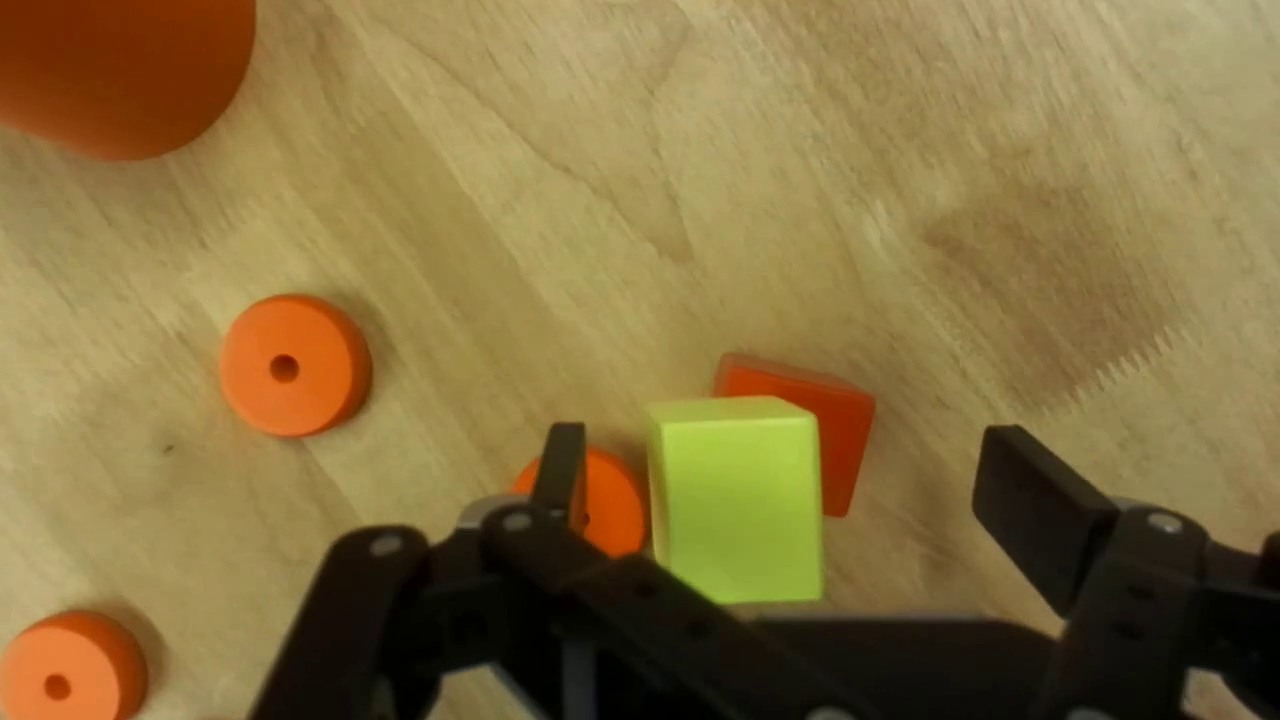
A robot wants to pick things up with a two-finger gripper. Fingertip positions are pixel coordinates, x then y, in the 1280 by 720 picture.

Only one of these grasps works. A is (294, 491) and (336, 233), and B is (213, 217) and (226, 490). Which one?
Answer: A

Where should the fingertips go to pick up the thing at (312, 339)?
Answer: [[276, 255], [332, 471]]

